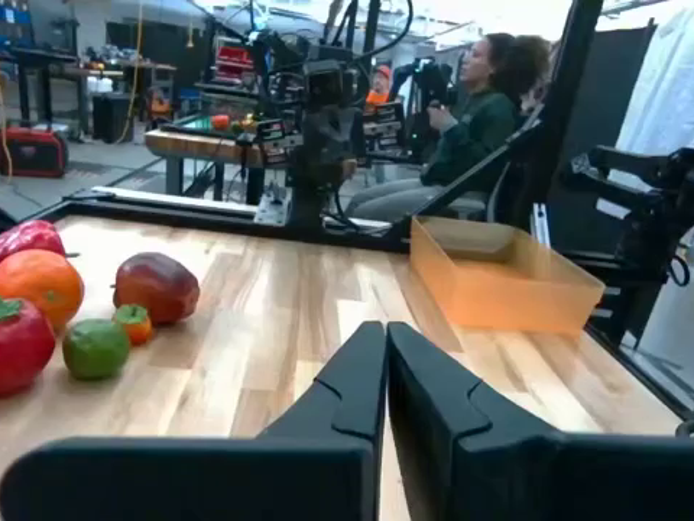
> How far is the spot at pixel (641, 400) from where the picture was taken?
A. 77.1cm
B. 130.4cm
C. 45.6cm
C. 45.6cm
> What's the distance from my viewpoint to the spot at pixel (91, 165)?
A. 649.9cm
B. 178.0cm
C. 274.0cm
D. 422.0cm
D. 422.0cm
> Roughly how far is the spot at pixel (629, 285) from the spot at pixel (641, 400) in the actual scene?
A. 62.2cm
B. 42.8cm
B. 42.8cm
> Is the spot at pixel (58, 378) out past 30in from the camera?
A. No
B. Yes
A. No
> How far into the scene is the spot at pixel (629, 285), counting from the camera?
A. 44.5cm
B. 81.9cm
B. 81.9cm
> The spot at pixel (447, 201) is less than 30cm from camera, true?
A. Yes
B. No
B. No
